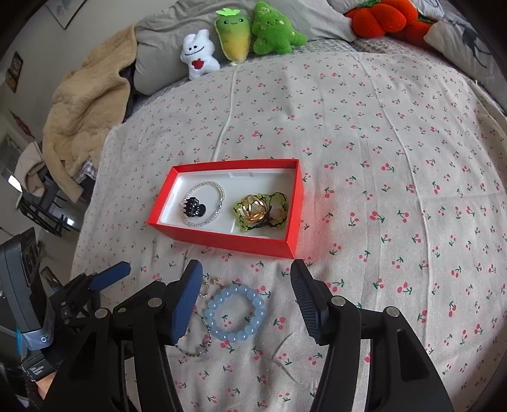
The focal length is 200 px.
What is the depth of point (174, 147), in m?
0.38
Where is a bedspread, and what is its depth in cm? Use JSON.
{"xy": [395, 189], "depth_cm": 18.6}
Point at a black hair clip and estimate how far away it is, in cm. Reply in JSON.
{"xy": [194, 208], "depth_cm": 22.5}
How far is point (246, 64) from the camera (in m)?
0.39
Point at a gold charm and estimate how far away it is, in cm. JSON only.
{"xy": [208, 286], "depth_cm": 22.2}
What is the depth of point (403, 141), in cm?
20.4
